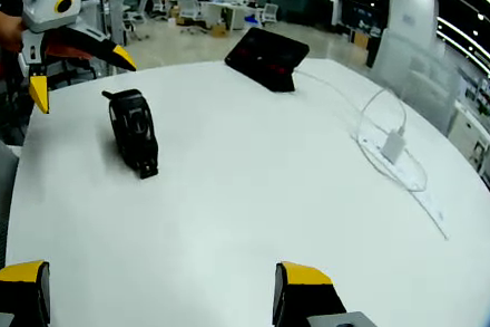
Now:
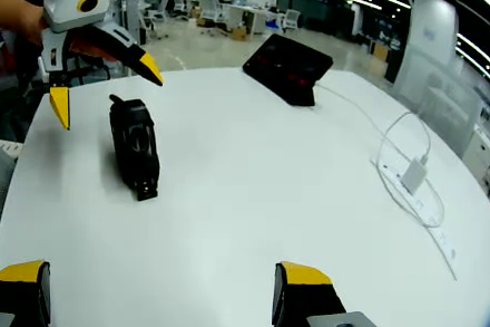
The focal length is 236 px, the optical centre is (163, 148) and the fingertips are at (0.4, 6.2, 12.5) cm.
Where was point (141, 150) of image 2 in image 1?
[142, 131]
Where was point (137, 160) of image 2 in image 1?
[137, 143]
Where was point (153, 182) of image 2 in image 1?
[153, 161]
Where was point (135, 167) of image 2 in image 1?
[135, 150]
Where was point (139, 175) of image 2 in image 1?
[140, 156]
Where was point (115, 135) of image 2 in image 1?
[115, 123]
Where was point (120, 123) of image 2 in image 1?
[120, 110]
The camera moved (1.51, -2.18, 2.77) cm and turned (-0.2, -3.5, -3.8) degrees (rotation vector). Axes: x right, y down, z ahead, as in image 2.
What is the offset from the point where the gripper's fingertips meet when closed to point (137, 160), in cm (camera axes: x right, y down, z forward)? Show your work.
Same point in image 1: (137, 143)
Lens distortion: small
Corrected for the turn = (137, 143) rotated by (0.2, 3.5, 3.8) degrees = (152, 141)
Parallax in y = 141 - 160 = -19 px
Pixels from centre = 141 - 148 = -7 px
Depth = (focal length * move down - pixels from centre * move ahead) / parallax = (236 * (-2.18) - (-7) * 2.77) / (-19) = (-514.48 - (-19.39)) / (-19) = -495.09 / (-19) = 26.1 cm
Right of the camera = (x - centre x) * depth / focal length = (137 - 163) * 26.1 / 236 = -2.9 cm
Down from the camera = (y - centre y) * depth / focal length = (160 - 148) * 26.1 / 236 = 1.3 cm
From the fingertips = (right, down, depth) - fingertips = (-2.9, 1.3, 26.1) - (0.4, 6.2, 12.5) = (-3.3, -4.9, 13.6) cm
Between the fingers? no
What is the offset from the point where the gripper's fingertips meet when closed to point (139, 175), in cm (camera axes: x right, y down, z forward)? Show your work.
Same point in image 1: (140, 156)
Lens distortion: small
Corrected for the turn = (140, 156) rotated by (0.2, 3.5, 3.8) degrees = (154, 154)
Parallax in y = 154 - 175 = -21 px
Pixels from centre = 154 - 148 = 6 px
Depth = (focal length * move down - pixels from centre * move ahead) / parallax = (236 * (-2.18) - 6 * 2.77) / (-21) = (-514.48 - 16.62) / (-21) = -531.1 / (-21) = 25.3 cm
Right of the camera = (x - centre x) * depth / focal length = (139 - 163) * 25.3 / 236 = -2.6 cm
Down from the camera = (y - centre y) * depth / focal length = (175 - 148) * 25.3 / 236 = 2.9 cm
From the fingertips = (right, down, depth) - fingertips = (-2.6, 2.9, 25.3) - (0.4, 6.2, 12.5) = (-3.0, -3.3, 12.8) cm
Between the fingers? no
